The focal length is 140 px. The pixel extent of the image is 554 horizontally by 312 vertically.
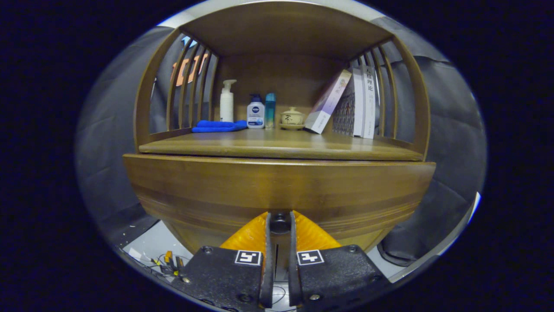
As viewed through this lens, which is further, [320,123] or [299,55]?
[299,55]

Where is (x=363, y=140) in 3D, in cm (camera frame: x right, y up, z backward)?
(19.2, 4.7, -27.9)

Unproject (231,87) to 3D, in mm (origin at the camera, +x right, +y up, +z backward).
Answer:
(-170, 278, -398)

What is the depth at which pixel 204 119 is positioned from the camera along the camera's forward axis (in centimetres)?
41.5

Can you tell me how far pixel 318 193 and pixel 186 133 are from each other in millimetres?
364

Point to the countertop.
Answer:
(277,145)

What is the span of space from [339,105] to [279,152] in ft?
1.257

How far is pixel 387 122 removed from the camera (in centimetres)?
27.5

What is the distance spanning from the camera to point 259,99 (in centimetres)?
43.1

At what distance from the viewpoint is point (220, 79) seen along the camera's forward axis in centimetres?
42.6

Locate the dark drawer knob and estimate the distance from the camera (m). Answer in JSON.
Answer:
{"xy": [280, 222], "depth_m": 0.129}

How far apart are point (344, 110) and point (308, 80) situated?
0.192 metres

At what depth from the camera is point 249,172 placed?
0.143m

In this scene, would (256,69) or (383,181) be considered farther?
(256,69)

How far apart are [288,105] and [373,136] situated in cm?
31.2

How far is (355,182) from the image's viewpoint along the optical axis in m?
0.145

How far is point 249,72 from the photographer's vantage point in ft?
1.385

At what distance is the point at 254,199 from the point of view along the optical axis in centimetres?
15.2

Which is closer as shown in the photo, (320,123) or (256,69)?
(320,123)
